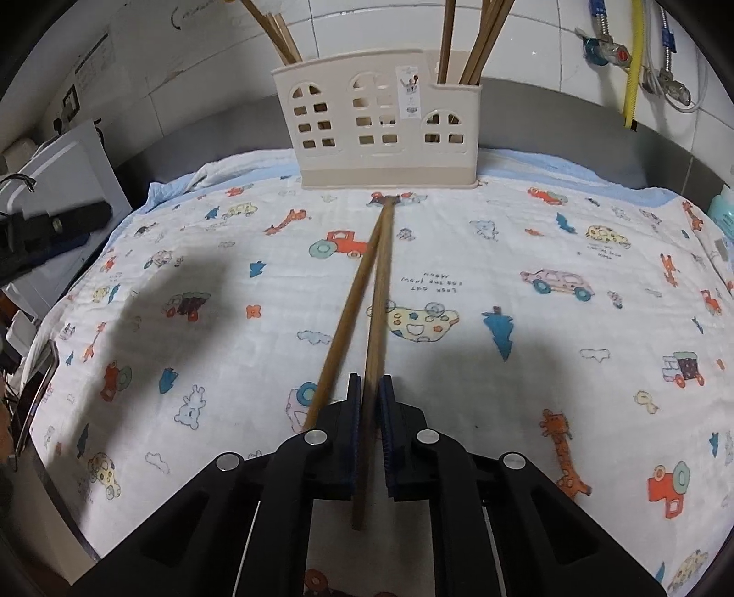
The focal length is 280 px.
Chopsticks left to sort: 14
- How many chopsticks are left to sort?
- There are 14 chopsticks left to sort.
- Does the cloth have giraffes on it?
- Yes, it does.
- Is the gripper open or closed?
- The gripper is nearly closed, with its fingers close together.
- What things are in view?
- Chopsticks, a holder, a patterned cloth, a tiled wall, pipes and a black gripper.
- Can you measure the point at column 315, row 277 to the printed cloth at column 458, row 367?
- 11.0 cm
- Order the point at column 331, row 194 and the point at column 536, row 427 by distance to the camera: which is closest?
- The point at column 536, row 427
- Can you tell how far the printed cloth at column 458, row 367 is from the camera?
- 13.3 cm
